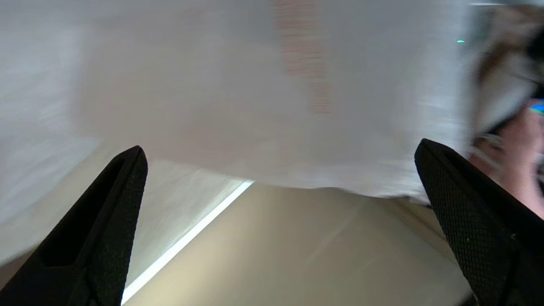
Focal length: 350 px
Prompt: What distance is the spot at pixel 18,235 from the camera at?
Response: 41.1 centimetres from the camera.

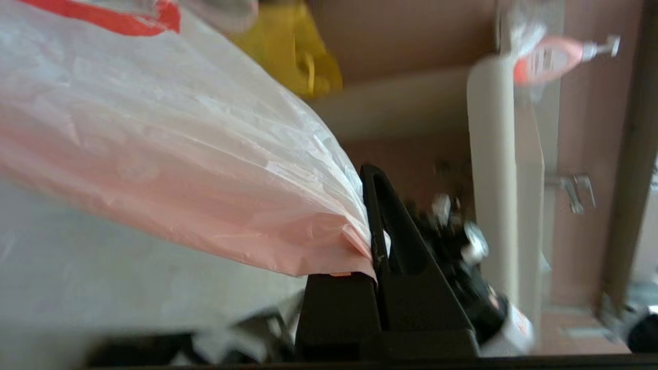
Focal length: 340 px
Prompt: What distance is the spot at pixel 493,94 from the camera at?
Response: 59.3 centimetres from the camera.

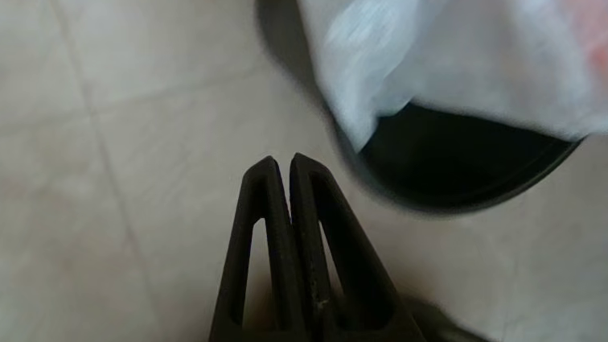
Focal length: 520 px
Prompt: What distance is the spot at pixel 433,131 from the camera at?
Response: 47.6 centimetres from the camera.

